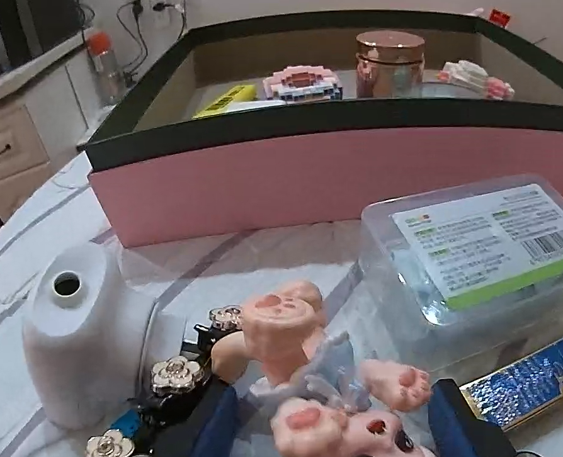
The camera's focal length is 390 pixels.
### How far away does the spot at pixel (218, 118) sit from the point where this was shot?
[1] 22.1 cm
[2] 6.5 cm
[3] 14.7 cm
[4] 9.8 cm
3

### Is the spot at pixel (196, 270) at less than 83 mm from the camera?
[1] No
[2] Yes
1

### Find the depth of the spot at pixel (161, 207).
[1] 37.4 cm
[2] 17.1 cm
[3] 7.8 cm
2

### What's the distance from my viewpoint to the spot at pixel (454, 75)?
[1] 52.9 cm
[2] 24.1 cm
2

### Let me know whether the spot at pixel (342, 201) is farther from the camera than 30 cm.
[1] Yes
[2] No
2

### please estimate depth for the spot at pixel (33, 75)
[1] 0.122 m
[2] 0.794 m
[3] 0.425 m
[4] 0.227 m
2

